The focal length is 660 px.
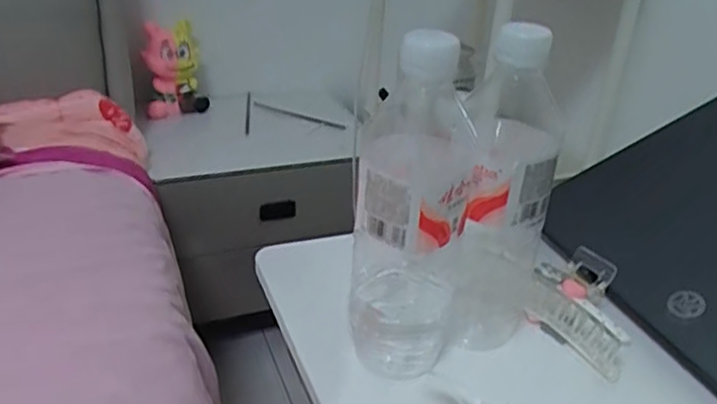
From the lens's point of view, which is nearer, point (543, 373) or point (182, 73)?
point (543, 373)

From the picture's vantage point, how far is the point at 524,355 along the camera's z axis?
492 millimetres

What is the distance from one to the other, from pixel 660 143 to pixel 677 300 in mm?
214

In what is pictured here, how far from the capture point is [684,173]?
656 millimetres

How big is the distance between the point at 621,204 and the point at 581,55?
0.21 metres

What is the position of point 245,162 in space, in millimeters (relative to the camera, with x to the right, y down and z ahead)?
(-249, -88, 1462)

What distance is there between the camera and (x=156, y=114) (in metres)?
1.35

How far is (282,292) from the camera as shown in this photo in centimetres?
62.7

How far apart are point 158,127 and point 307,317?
781 millimetres

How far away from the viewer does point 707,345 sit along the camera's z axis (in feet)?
2.23

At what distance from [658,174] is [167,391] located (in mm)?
533

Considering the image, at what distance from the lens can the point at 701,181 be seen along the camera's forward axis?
65.7 centimetres

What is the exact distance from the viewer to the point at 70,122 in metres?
1.10

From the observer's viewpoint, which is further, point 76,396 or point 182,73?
point 182,73

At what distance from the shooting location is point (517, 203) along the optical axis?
0.42 meters

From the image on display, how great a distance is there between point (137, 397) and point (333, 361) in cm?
20.1

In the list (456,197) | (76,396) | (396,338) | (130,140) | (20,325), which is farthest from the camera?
(130,140)

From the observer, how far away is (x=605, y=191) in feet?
2.15

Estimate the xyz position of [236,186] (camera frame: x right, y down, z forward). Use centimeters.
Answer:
(-22.8, -2.8, 124.5)

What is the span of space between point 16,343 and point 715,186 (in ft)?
2.49

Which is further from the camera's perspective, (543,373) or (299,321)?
(299,321)

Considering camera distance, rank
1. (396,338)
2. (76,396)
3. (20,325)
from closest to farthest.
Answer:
(396,338) → (76,396) → (20,325)

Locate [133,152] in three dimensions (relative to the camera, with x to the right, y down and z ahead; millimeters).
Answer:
(-391, -86, 1157)
